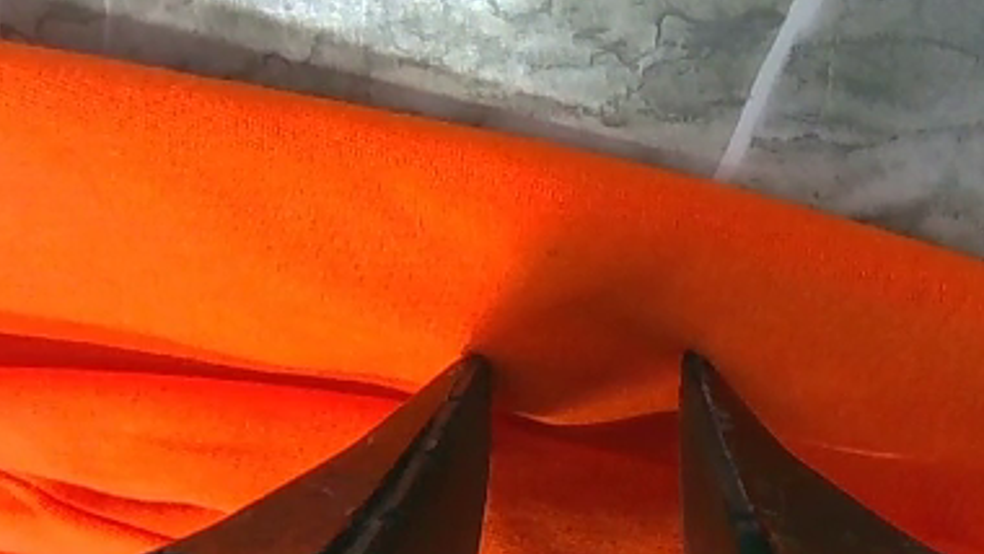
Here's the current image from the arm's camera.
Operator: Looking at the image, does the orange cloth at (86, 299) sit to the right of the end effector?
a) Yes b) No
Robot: b)
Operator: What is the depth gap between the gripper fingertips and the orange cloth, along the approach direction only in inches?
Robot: 0.4in
